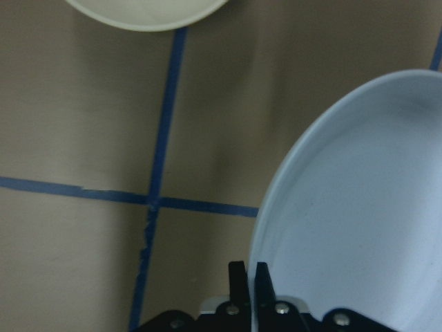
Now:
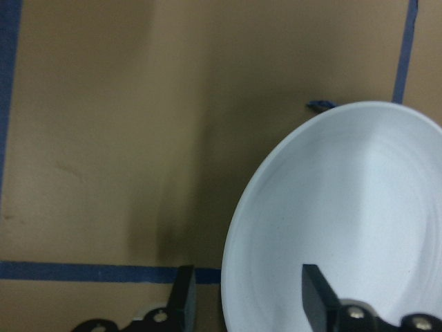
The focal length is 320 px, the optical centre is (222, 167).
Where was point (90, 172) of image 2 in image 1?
[210, 148]
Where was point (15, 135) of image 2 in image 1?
[171, 126]
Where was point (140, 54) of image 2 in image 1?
[242, 76]
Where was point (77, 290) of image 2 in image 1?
[200, 216]
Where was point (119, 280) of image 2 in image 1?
[224, 212]
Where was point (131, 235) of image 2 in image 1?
[232, 186]
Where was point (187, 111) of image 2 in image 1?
[269, 110]
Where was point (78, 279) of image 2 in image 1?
[201, 209]
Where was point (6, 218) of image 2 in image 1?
[166, 173]
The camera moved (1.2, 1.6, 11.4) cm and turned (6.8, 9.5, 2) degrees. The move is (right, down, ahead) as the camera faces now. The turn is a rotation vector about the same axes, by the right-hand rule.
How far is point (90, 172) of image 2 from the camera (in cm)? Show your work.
Match in image 1: (210, 148)
Lens distortion: small
With the camera's turn undone = (210, 148) rotated by (-6.8, -9.5, -2) degrees = (156, 187)
Disparity in x = 156 - 90 = 66 px
Pixels from centre = 156 - 222 = -66 px
Depth = (focal length * move right - pixels from centre * move ahead) / disparity = (320 * 1.2 - (-66) * 11.4) / 66 = (384 - (-752.4)) / 66 = 1136.4 / 66 = 17.2 cm
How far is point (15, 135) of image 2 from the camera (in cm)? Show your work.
Match in image 1: (171, 126)
Lens distortion: small
With the camera's turn undone = (171, 126) rotated by (-6.8, -9.5, -2) degrees = (114, 166)
Disparity in x = 114 - 15 = 99 px
Pixels from centre = 114 - 222 = -108 px
Depth = (focal length * move right - pixels from centre * move ahead) / disparity = (320 * 1.2 - (-108) * 11.4) / 99 = (384 - (-1231.2)) / 99 = 1615.2 / 99 = 16.3 cm
